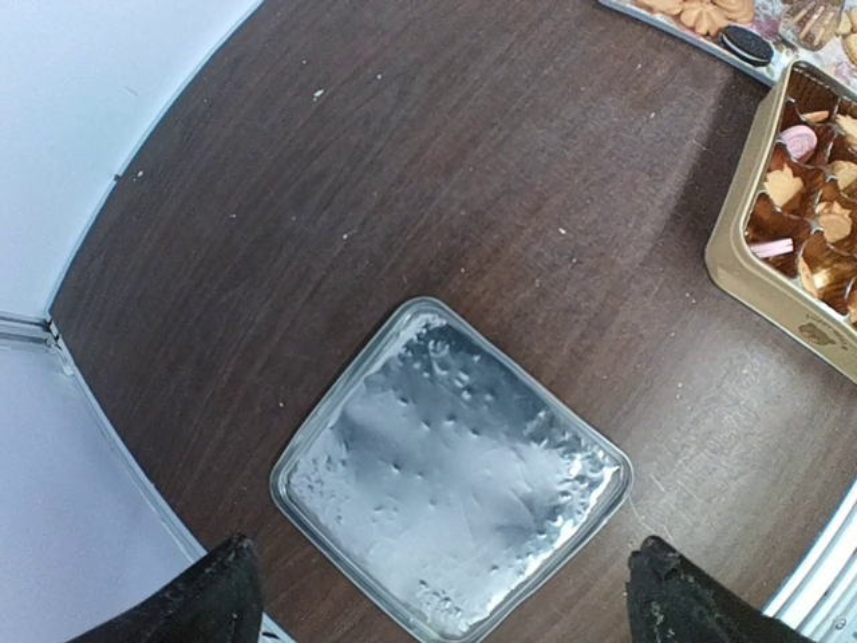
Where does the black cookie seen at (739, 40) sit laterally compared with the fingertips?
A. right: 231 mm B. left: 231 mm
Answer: A
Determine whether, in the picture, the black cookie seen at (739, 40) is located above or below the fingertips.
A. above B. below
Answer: A
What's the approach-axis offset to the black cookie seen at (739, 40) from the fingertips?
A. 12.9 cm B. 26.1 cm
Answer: B
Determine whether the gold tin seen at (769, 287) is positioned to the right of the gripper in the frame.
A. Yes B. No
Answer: A
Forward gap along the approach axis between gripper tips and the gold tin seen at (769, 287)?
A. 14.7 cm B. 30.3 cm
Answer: A
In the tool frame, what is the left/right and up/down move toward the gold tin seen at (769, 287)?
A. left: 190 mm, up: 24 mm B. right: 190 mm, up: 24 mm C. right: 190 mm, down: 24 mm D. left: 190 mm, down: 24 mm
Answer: B
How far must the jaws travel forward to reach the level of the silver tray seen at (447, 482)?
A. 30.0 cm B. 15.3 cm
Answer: B
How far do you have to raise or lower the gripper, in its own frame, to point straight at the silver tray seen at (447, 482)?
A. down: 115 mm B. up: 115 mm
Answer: A
